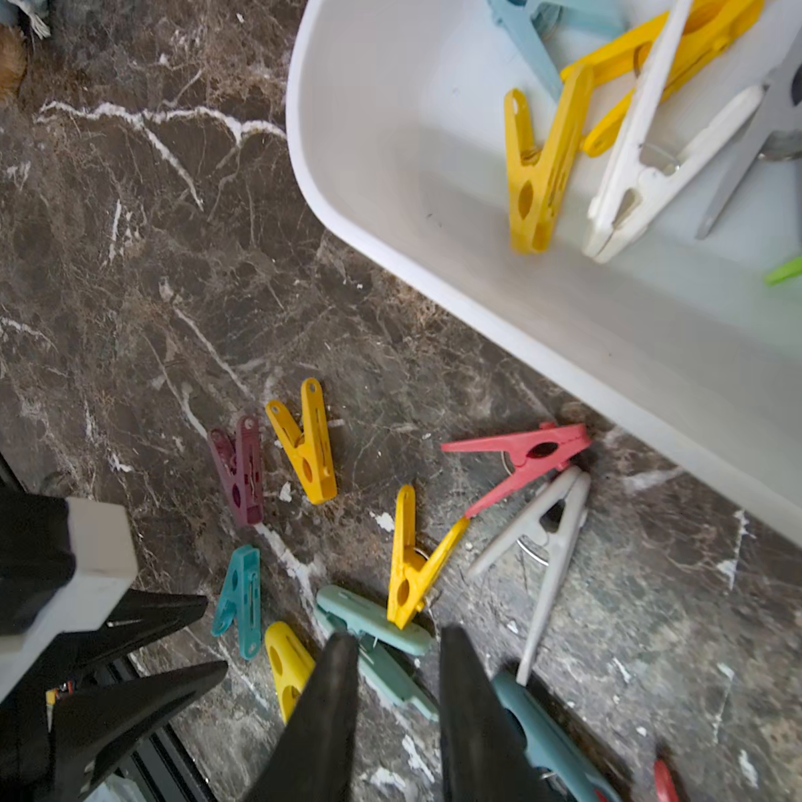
Query: What distance separates the grey peg located at x=796, y=112 from the camera in centimetres? A rough figure will do. Answer in JSON.
Result: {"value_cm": 12}
Query: If you want to line up with the red clothespin located at x=542, y=452, is it a left or a right move? Answer in JSON.
Result: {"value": "right"}
Query: Shift the hand to face the grey peg located at x=796, y=112: how much over and up or down in centimetres? A rough figure will do. Answer in JSON. Positive means left and down.
Result: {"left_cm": -11, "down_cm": -10}
Query: Along the gripper's pointing direction, would the red clothespin located at x=542, y=452 lie beyond a 3 centimetres advance? Answer in JSON.
Result: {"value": true}
